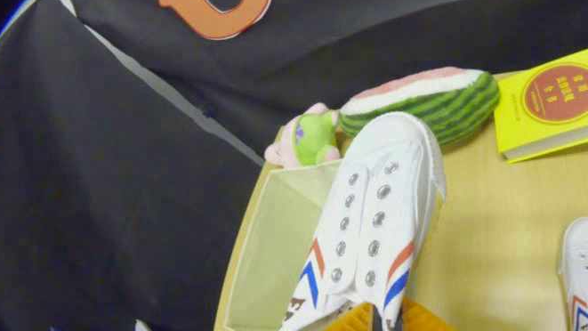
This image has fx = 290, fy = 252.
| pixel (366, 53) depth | 25 inches |
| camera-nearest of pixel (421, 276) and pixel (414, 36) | pixel (421, 276) |
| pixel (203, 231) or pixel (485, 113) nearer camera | pixel (485, 113) |
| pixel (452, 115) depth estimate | 14 inches |
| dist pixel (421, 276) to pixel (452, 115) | 11 inches |
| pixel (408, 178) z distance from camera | 5 inches |
